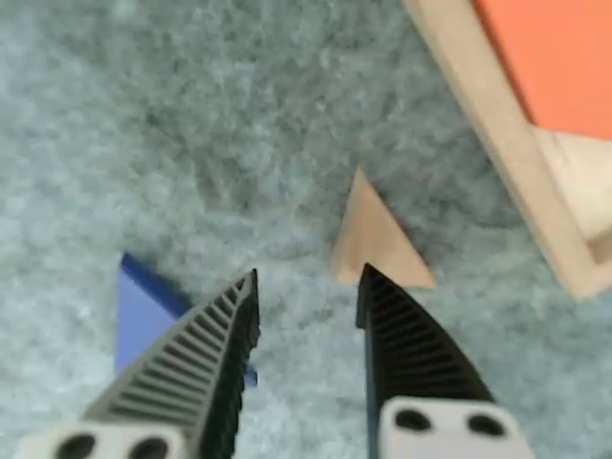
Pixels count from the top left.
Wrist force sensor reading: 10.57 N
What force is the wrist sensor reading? 10.57 N
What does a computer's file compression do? It makes files take up less storage space.
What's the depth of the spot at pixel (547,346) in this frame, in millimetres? 164
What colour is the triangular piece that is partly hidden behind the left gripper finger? It is blue.
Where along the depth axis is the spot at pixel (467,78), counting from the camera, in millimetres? 111
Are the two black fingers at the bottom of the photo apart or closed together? They are apart, with a gap between them.
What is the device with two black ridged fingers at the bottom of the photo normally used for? It is used for grasping and holding objects.
